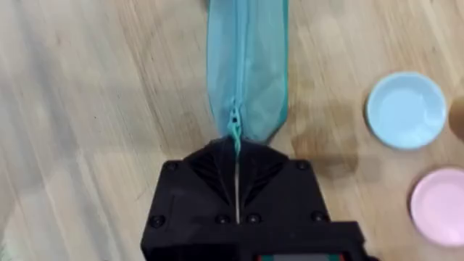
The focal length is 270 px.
Width of the light-blue dish at <407, 102> please. Give it in cm.
Something like 7.9 cm.
How far is the light-blue dish at <407, 102> from the pink dish at <437, 196>? Give it in cm.
Approximately 10.2 cm.
Depth estimate for the light-blue dish at <407, 102>, please. Give it in cm.
About 27.6 cm.
